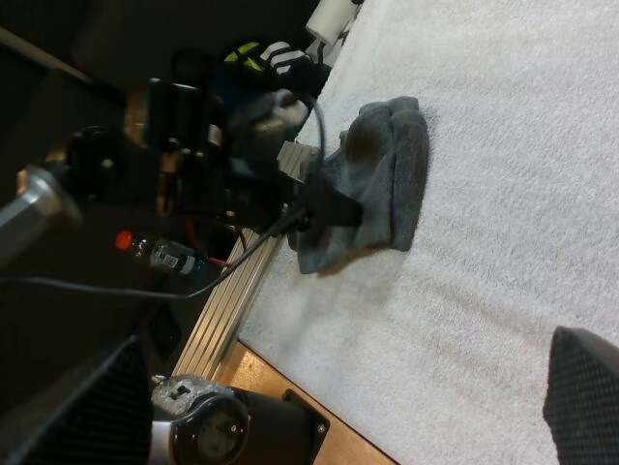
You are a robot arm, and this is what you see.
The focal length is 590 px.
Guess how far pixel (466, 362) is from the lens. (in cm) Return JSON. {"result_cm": 46}
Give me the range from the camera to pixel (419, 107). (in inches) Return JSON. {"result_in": 23}
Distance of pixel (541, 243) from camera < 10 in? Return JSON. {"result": false}
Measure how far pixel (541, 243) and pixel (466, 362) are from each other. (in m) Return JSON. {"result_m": 0.11}
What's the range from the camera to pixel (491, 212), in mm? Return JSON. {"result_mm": 483}
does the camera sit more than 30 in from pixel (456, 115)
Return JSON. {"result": false}
